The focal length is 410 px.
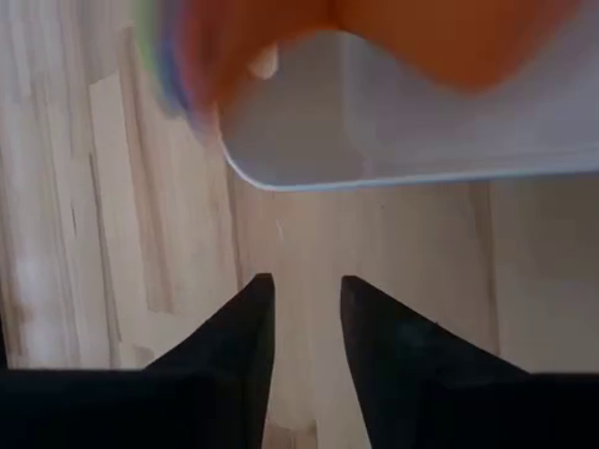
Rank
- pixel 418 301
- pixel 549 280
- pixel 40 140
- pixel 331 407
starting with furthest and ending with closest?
1. pixel 40 140
2. pixel 331 407
3. pixel 418 301
4. pixel 549 280

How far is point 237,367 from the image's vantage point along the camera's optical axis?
2.31 inches

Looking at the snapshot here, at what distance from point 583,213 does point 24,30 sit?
0.44 meters

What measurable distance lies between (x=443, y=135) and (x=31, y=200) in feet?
1.25

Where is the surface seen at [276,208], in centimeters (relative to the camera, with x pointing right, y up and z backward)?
(-1.3, 0.8, -21.8)

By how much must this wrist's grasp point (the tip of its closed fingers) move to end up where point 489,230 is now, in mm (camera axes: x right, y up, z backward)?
(70, 18, -53)

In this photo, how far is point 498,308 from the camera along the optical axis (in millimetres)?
164

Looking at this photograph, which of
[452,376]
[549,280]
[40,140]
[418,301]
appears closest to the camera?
[452,376]

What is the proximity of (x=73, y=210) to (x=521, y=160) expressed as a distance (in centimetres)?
33.2

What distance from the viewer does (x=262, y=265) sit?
0.746ft

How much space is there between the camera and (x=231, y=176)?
0.766 ft

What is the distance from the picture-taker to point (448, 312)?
17.5cm

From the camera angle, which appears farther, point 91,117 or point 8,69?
point 8,69

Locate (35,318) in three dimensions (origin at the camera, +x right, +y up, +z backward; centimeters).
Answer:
(-27.4, -9.8, -40.1)

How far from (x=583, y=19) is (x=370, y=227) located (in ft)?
0.35

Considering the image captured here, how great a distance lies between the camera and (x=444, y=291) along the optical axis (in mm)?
174

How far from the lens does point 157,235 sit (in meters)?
0.28

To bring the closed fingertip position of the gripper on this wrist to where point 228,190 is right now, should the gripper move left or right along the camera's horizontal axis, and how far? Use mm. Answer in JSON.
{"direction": "left", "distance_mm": 46}

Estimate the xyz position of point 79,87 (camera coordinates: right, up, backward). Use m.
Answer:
(-0.175, 0.109, -0.311)

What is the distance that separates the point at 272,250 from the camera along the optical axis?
0.22 metres

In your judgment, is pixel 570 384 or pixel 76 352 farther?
pixel 76 352

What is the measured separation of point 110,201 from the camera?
304 millimetres

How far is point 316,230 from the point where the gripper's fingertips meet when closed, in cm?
9.8

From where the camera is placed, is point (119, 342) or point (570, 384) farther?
point (119, 342)

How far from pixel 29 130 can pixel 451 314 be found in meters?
0.39

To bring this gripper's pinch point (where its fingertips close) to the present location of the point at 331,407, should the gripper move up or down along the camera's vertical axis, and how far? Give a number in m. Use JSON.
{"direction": "down", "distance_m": 0.076}

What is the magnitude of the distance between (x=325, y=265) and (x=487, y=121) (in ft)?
0.32
